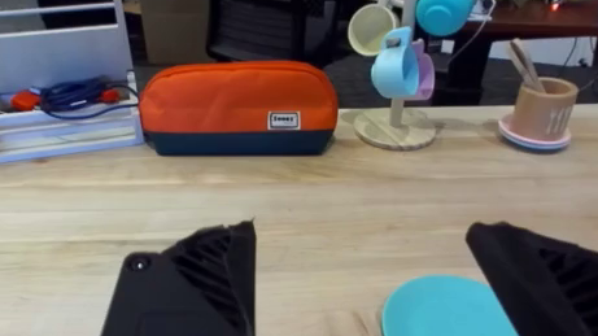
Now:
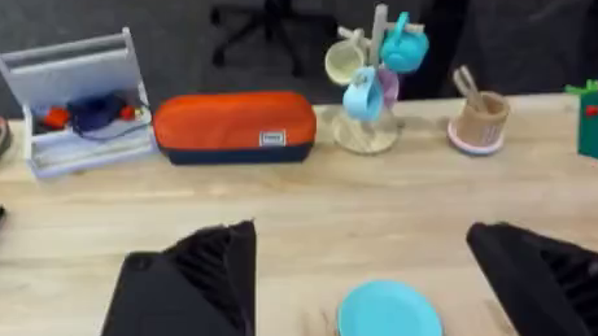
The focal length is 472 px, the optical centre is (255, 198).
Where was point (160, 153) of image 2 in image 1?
[144, 143]
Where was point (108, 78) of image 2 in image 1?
[92, 59]
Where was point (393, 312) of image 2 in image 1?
[464, 316]
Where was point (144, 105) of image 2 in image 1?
[132, 91]
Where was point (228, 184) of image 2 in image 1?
[227, 174]
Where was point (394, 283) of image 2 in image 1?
[460, 280]
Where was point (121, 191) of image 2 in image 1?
[90, 178]
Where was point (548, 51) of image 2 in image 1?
hidden
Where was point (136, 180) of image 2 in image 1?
[111, 169]
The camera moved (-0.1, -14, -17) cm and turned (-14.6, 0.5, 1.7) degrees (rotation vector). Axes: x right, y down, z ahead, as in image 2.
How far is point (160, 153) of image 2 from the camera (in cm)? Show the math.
Match in image 1: (144, 143)
Lens distortion: small
Without the rotation = (144, 143) rotated by (14.6, -0.5, -1.7) degrees = (129, 18)
Parallax in y = 18 - 153 = -135 px
Pixels from centre = 18 - 198 = -180 px
Depth = (focal length * move down - pixels from centre * move ahead) / parallax = (472 * (-14) - (-180) * (-17)) / (-135) = (-6608 - 3060) / (-135) = -9668 / (-135) = 71.6 cm
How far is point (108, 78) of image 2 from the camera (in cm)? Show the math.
Match in image 1: (92, 59)
Lens distortion: small
Without the rotation = (92, 59) rotated by (14.6, -0.5, -1.7) degrees = (61, -81)
Parallax in y = -81 - 78 = -159 px
Pixels from centre = -81 - 198 = -279 px
Depth = (focal length * move down - pixels from centre * move ahead) / parallax = (472 * (-14) - (-279) * (-17)) / (-159) = (-6608 - 4743) / (-159) = -11351 / (-159) = 71.4 cm
